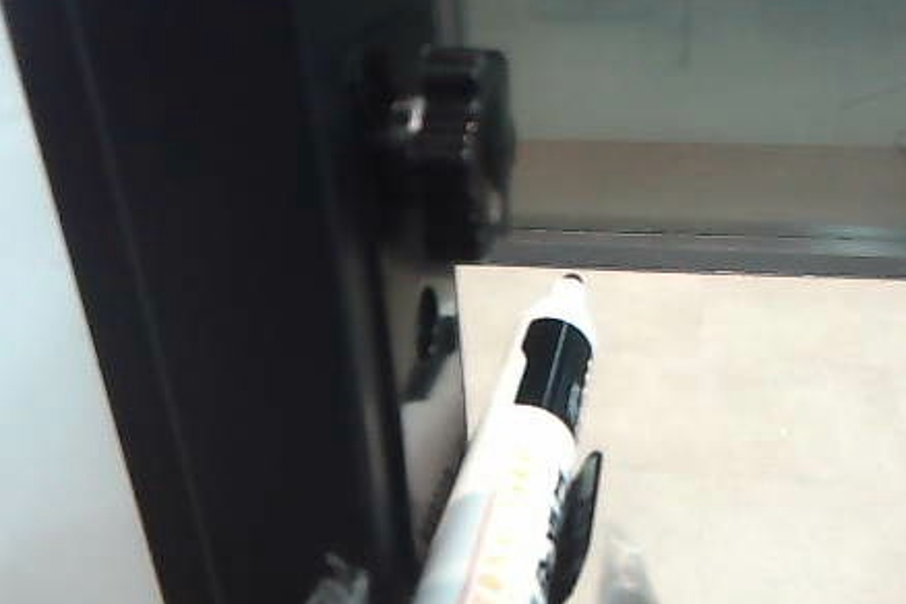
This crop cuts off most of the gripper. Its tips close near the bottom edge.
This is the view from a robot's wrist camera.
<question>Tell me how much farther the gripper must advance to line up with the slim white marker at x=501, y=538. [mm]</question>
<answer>11 mm</answer>
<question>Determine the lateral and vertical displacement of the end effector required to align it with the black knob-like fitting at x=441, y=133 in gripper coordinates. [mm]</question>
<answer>left: 4 mm, up: 42 mm</answer>
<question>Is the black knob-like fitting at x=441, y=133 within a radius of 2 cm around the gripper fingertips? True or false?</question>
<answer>false</answer>
